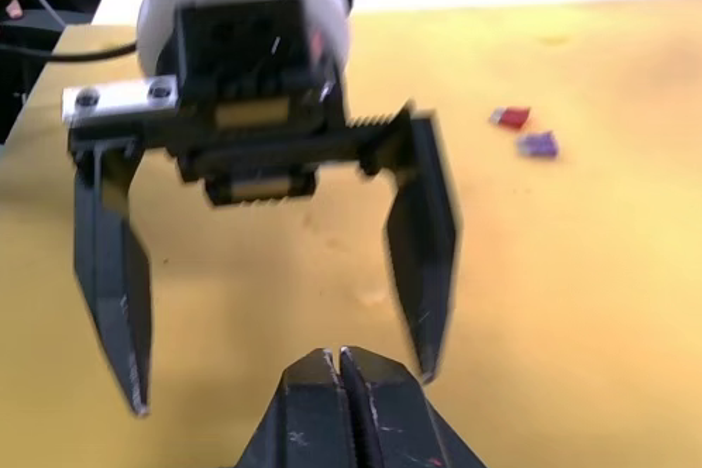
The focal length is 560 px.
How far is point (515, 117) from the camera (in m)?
0.311
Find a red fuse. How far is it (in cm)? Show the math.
Pixel: (508, 116)
Opposite edges: (491, 118), (527, 118)
Size in the image = 527 - 491 = 36 px
Actual size ≈ 2.0 cm
Distance from the camera = focal length * actual size / size in the image = 560 * 2.0 / 36 = 31.1 cm
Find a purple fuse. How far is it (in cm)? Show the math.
Pixel: (533, 144)
Opposite edges: (518, 144), (557, 144)
Size in the image = 557 - 518 = 39 px
Actual size ≈ 2.1 cm
Distance from the camera = focal length * actual size / size in the image = 560 * 2.1 / 39 = 30.2 cm
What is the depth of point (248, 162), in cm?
17.4
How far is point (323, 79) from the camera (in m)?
0.154
